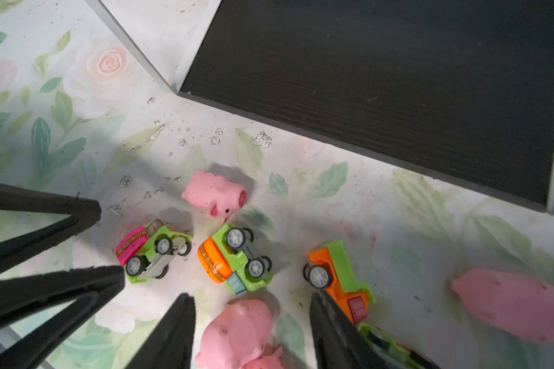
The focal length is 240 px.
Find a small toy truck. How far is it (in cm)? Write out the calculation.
Pixel: (235, 266)
Opposite edges: (210, 277), (253, 249)
Apparent size = sqrt((253 - 210)**2 + (277 - 249)**2) = 51 px
Real size ~ 3.4 cm
Distance from the camera = focal length * real size / apparent size = 240 * 3.4 / 51 = 16.0 cm
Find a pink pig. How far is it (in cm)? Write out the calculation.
Pixel: (214, 194)
Opposite edges: (190, 180), (239, 209)
Apparent size = sqrt((239 - 190)**2 + (209 - 180)**2) = 57 px
Real size ~ 4.2 cm
Distance from the camera = focal length * real size / apparent size = 240 * 4.2 / 57 = 17.7 cm
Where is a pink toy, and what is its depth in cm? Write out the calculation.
Pixel: (235, 337)
Opposite edges: (206, 326), (264, 345)
Apparent size = sqrt((264 - 206)**2 + (345 - 326)**2) = 61 px
Real size ~ 3.8 cm
Distance from the camera = focal length * real size / apparent size = 240 * 3.8 / 61 = 15.0 cm
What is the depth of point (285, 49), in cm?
20.9
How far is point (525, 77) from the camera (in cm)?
16.7
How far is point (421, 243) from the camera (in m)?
0.163
